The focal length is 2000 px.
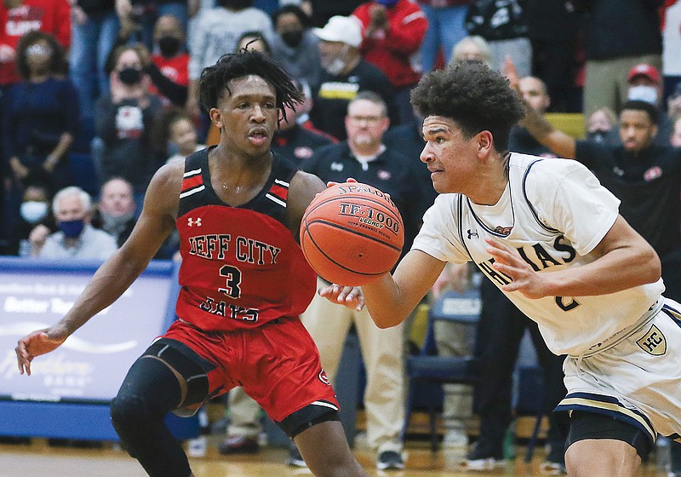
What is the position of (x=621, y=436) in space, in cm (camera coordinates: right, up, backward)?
(105, -74, -745)

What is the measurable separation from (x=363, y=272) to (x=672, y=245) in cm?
680

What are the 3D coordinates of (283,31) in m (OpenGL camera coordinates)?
(-0.54, 1.93, -18.73)

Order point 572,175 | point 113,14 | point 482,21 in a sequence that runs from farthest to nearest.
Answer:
point 113,14 > point 482,21 > point 572,175

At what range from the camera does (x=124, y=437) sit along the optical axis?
8.50m

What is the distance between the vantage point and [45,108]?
64.3ft

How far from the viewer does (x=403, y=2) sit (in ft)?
61.6

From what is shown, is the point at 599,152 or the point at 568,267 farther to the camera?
the point at 599,152

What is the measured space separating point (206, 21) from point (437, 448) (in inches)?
238

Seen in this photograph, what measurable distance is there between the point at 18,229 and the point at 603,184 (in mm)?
7015

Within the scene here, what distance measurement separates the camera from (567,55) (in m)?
18.8

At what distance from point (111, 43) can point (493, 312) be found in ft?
26.9

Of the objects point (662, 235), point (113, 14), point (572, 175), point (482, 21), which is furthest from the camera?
point (113, 14)

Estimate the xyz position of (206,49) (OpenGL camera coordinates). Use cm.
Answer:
(-132, 186, -1973)

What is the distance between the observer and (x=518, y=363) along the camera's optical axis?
1632 centimetres

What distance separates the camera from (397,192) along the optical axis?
14728mm

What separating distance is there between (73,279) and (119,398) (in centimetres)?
715

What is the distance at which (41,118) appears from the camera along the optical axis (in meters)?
19.7

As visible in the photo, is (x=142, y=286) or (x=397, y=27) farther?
(x=397, y=27)

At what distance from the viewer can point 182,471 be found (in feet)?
28.4

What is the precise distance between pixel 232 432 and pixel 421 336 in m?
2.41

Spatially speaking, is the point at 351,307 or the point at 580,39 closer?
the point at 351,307

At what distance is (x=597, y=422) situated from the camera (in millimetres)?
7607
